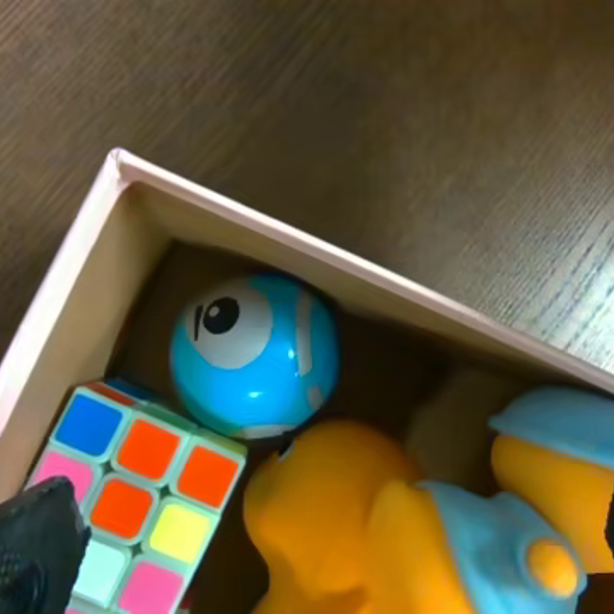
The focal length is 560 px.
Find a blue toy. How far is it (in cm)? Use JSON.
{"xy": [253, 338], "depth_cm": 17.4}
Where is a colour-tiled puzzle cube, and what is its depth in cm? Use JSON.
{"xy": [150, 468], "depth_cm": 16.8}
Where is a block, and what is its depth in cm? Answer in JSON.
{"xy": [123, 502], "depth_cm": 16.6}
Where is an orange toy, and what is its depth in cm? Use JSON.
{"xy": [318, 483], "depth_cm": 17.8}
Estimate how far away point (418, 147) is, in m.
0.251
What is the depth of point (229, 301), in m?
0.179
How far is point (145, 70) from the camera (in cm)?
23.4
